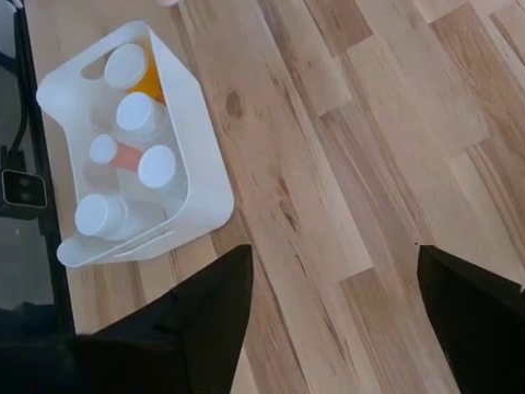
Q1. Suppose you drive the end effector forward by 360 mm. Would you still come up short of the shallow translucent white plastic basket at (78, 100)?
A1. No.

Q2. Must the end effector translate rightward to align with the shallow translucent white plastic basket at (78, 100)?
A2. No.

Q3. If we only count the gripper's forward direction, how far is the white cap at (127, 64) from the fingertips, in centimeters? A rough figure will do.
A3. Around 25 cm.

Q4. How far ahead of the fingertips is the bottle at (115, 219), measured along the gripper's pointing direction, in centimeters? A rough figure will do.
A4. Around 17 cm.

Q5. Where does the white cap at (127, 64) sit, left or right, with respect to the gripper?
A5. Left.

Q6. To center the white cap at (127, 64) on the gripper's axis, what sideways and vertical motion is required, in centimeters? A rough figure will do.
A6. Left by 18 cm, then up by 6 cm.

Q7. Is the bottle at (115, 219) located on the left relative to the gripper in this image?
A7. Yes.

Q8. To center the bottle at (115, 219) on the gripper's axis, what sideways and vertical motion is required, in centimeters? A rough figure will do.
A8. Left by 17 cm, then down by 6 cm.

